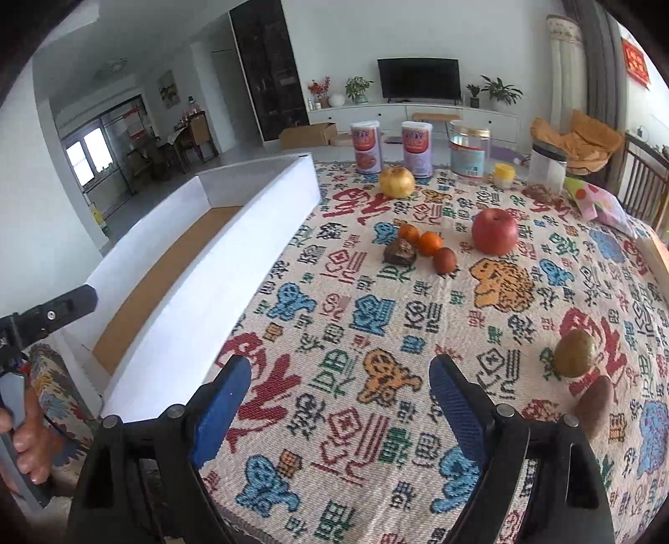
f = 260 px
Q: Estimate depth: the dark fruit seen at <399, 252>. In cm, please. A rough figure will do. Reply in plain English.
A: I'd say 30 cm.
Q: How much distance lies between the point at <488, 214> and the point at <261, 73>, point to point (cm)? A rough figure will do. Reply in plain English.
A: 346 cm
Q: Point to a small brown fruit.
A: <444, 260>
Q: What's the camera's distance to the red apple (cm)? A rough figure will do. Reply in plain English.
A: It's 27 cm away.
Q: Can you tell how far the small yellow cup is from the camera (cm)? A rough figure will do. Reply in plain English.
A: Roughly 40 cm.
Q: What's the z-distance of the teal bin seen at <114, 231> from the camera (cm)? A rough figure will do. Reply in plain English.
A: There isn't a teal bin in this view.
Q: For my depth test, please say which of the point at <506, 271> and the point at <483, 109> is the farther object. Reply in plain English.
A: The point at <483, 109>, by depth.
